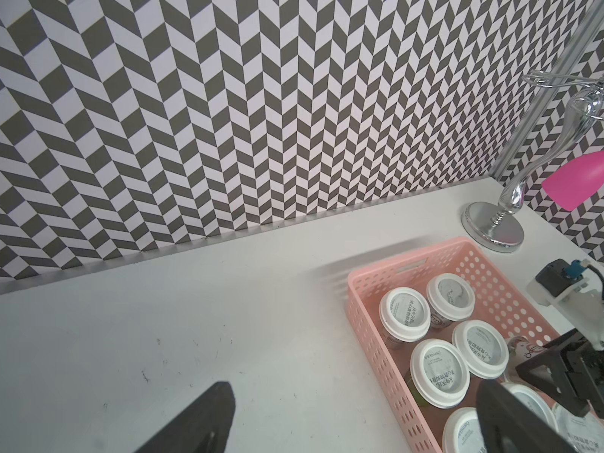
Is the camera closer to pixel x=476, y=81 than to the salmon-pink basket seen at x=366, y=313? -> no
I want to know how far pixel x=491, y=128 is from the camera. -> 62.0cm
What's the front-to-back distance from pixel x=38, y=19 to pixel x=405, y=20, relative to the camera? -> 9.7cm
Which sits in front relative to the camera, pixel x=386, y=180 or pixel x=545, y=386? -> pixel x=545, y=386
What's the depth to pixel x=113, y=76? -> 33.1cm
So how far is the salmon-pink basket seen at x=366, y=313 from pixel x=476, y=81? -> 53.3cm
